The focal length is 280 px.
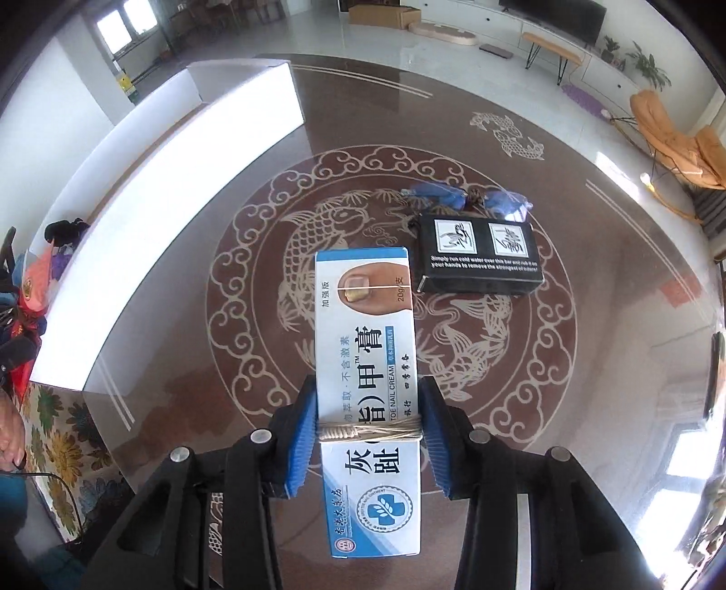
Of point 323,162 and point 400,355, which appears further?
point 323,162

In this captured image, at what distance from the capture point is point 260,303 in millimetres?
230

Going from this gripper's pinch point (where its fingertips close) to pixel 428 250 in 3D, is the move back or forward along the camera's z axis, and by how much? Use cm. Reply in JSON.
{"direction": "forward", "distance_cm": 6.9}

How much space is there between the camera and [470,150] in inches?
10.71

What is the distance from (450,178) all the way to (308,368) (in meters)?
0.230

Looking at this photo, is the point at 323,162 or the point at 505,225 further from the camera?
the point at 323,162

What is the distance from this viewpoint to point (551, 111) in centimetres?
30.7

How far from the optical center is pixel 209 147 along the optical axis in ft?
0.734

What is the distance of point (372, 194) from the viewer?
25.7 cm

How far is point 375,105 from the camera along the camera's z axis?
0.309 meters

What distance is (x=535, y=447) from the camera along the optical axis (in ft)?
0.583

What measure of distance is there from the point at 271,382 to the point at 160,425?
0.138m

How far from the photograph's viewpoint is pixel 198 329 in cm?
22.7

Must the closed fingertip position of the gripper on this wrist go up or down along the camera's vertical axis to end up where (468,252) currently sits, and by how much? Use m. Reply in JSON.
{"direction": "up", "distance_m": 0.080}

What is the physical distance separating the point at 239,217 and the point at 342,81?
1.001 feet

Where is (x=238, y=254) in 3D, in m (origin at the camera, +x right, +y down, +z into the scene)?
(-0.125, -0.055, 0.247)

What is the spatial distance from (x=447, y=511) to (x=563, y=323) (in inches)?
7.40

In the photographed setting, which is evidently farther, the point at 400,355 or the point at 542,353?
the point at 542,353

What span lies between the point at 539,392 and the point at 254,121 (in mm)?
395

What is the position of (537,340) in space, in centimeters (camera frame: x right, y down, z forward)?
(14.5, 2.4, 20.4)

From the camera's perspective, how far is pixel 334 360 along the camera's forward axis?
0.102 m

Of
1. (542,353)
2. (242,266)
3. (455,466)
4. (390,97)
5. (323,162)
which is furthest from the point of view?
(390,97)

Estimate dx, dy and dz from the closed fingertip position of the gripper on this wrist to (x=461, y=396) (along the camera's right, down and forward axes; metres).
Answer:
(0.071, 0.028, 0.067)

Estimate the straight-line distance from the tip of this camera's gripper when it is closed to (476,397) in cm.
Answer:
11.0

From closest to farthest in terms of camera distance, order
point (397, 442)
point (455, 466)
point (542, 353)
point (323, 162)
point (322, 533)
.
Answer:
point (455, 466)
point (397, 442)
point (322, 533)
point (542, 353)
point (323, 162)

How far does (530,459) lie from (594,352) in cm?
20.7

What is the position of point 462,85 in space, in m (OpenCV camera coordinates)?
(0.159, -0.378, 0.331)
